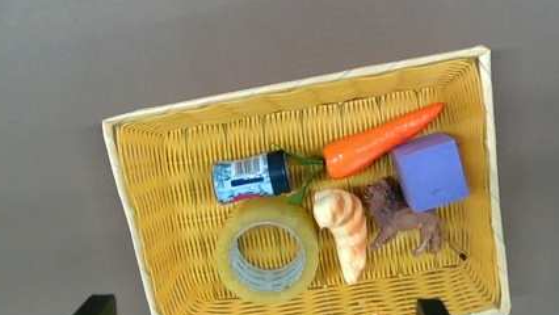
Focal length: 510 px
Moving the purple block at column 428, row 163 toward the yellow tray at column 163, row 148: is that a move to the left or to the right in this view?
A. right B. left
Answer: B
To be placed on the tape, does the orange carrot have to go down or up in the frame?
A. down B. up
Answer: A
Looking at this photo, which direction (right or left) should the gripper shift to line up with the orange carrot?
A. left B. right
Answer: B
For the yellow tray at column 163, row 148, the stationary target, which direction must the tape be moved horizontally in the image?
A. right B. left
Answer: B
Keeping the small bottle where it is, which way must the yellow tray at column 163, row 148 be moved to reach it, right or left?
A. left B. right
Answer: B
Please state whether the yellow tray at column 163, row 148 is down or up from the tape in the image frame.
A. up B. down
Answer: A
